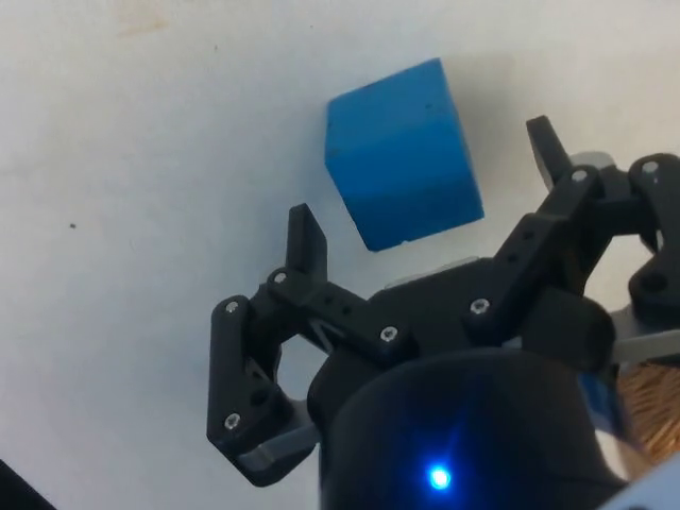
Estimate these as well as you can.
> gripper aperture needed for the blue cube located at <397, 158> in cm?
Somewhere near 5.0 cm.
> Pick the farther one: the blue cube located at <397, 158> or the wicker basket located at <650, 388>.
Farther: the wicker basket
